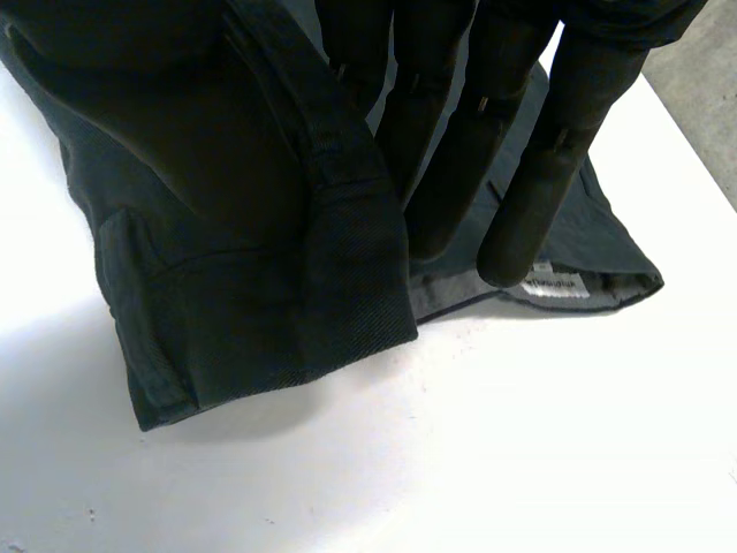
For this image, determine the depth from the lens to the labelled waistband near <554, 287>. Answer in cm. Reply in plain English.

In camera coordinates, the labelled waistband near <554, 287> has a depth of 27.2cm.

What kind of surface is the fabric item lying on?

It is lying on a plain white surface with a few small marks.

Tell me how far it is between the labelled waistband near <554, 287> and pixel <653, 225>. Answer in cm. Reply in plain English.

Straight-line distance, the labelled waistband near <554, 287> to pixel <653, 225>: 21.1cm.

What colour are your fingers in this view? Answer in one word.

Black

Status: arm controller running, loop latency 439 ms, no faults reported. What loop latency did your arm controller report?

439 ms

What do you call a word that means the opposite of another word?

An antonym

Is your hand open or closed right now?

Open, with the fingers extended

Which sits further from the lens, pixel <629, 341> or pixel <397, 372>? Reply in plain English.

Between pixel <629, 341> and pixel <397, 372>, the one that lies farther from the camera is pixel <629, 341>.

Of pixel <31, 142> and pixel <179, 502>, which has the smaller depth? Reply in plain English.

Pixel <31, 142> and pixel <179, 502> differ in depth, and the closer of them is pixel <179, 502>.

